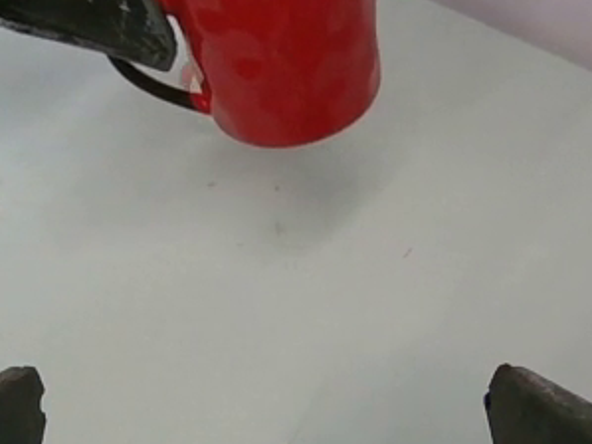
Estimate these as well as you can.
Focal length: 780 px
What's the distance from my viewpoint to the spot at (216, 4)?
30.6 centimetres

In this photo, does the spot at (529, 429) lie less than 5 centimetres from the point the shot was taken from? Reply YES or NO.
NO

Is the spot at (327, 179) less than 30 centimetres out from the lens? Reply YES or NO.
NO

